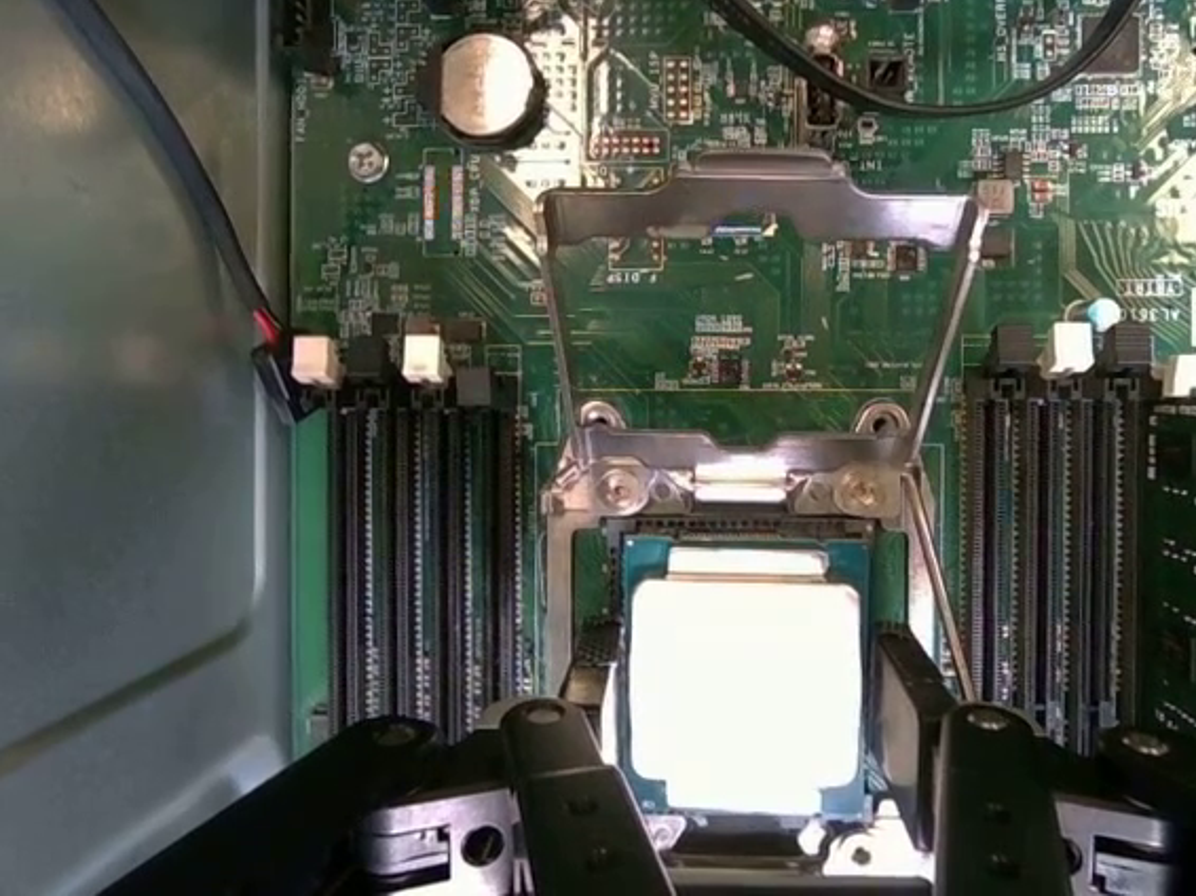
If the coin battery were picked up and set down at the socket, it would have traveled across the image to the right.
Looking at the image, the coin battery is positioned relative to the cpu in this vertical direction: up.
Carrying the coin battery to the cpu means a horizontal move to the right in the frame.
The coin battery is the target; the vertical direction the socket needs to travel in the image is up.
